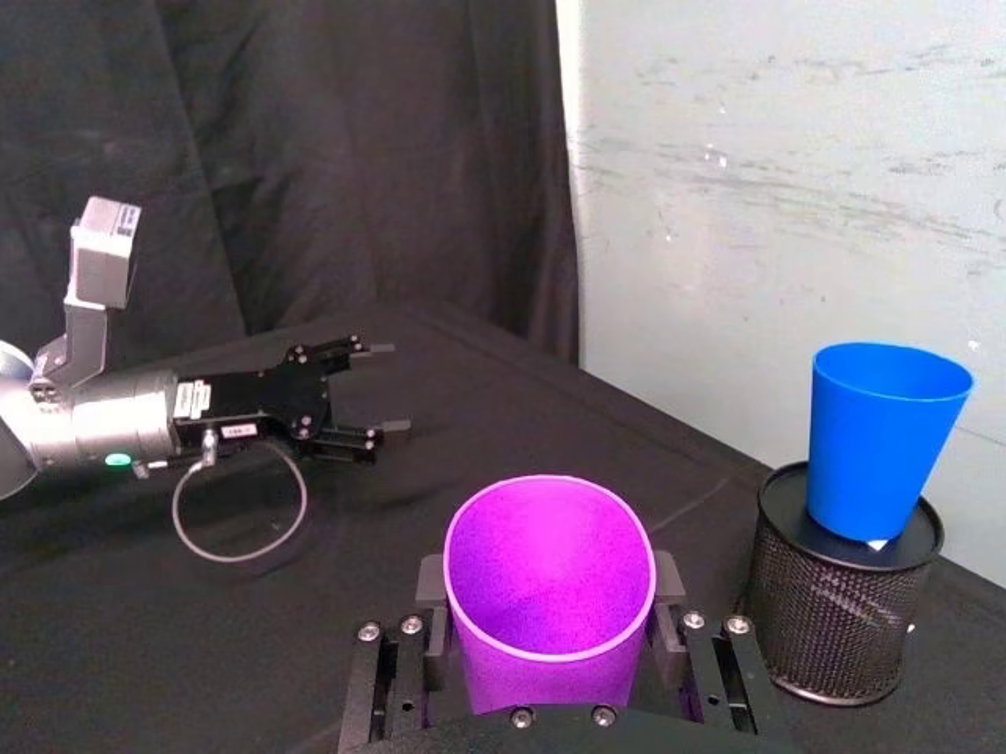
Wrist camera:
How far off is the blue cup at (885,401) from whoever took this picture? 252mm
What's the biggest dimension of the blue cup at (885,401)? 93mm
